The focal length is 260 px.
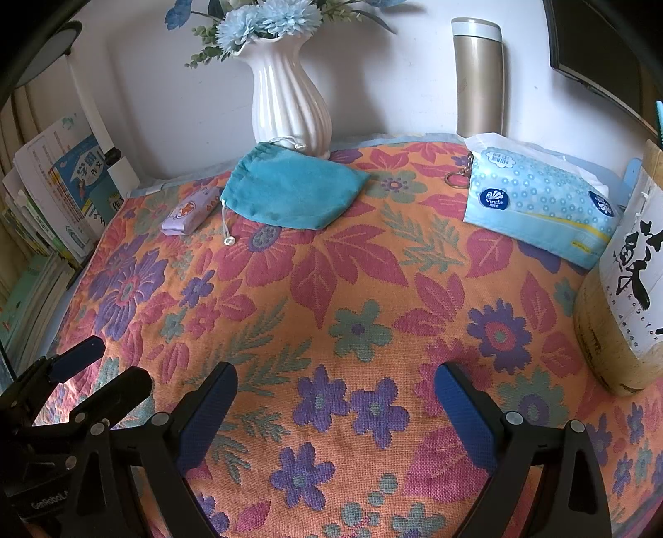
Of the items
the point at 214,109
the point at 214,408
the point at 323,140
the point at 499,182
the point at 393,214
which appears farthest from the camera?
the point at 214,109

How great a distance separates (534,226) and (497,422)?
140 mm

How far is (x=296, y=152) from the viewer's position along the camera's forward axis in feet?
0.774

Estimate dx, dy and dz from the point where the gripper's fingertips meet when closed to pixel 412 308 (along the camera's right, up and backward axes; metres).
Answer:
(0.042, 0.028, -0.007)

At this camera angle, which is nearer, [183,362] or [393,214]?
[183,362]

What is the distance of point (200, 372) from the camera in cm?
13.3

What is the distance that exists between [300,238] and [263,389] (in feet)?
0.373

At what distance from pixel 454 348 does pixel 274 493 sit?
0.113m

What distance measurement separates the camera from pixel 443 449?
0.292ft

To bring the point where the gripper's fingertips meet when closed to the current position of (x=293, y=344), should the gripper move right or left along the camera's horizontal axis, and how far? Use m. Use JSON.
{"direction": "left", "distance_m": 0.023}

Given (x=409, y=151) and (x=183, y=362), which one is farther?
(x=409, y=151)

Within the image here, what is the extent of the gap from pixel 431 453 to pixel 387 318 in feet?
0.243

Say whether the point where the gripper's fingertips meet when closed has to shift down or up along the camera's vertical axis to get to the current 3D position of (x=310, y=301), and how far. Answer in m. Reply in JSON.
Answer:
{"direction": "up", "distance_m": 0.031}

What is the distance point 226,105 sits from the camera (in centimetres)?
29.2

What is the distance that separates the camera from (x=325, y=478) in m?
0.090

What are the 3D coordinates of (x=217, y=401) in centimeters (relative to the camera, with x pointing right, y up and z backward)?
(-4.6, -4.2, -8.6)

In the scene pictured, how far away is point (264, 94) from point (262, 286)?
0.667 feet

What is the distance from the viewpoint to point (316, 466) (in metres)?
0.094

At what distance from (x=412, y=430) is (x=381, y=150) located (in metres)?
0.284

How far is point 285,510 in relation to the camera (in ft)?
0.268

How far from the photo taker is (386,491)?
8.3cm

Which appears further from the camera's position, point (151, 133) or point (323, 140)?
point (151, 133)

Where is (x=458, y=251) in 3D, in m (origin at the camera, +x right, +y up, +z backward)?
(0.083, 0.028, -0.156)

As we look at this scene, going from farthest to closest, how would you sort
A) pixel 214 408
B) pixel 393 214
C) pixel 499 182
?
1. pixel 393 214
2. pixel 499 182
3. pixel 214 408

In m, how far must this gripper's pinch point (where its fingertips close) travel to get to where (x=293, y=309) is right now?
0.043

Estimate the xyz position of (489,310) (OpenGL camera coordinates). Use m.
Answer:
(0.087, -0.010, -0.126)

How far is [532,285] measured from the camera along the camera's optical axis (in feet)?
0.420
